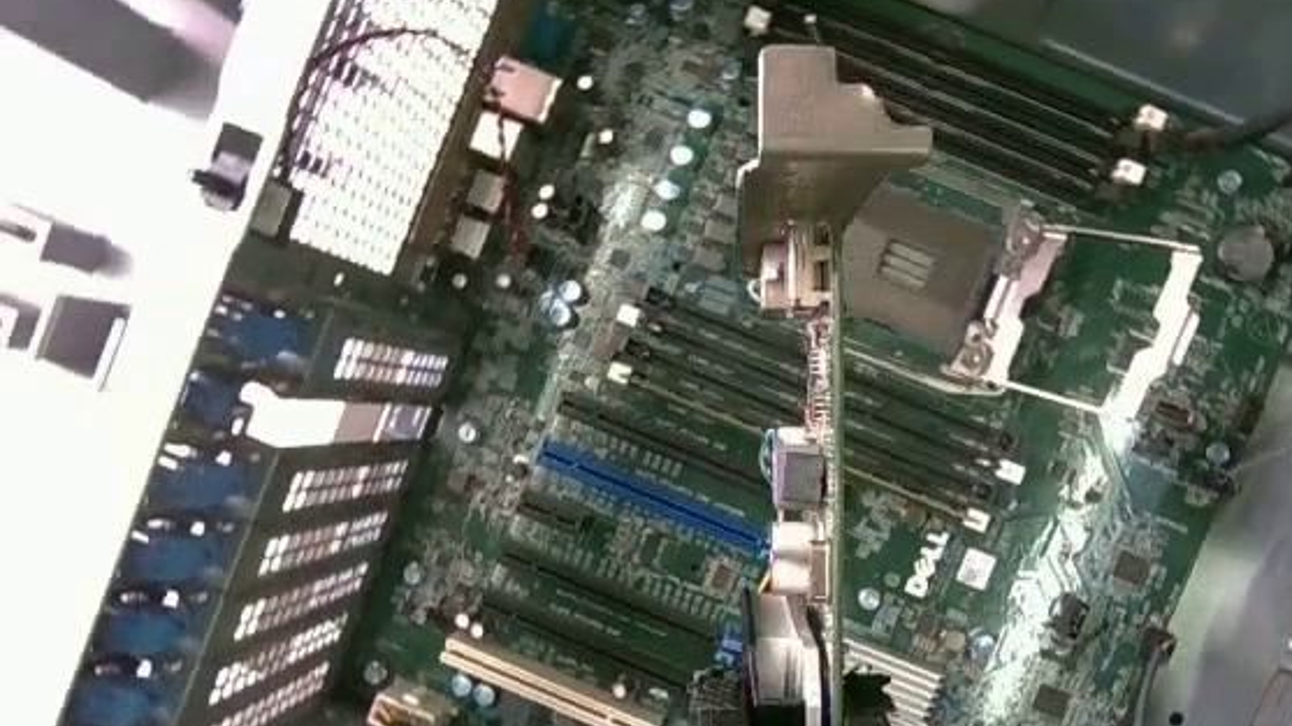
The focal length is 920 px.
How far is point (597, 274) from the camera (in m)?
0.345
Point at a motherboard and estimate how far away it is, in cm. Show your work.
Location: (1075, 295)
Opposite edges: (430, 275), (1196, 558)
Size in pixels = sqrt((1196 - 430)^2 + (558 - 275)^2) = 817 px
Actual size: about 30.2 cm
Distance = focal length * actual size / size in pixels = 920 * 30.2 / 817 = 34.0 cm
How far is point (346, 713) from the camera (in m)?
0.346
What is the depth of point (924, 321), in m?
0.338
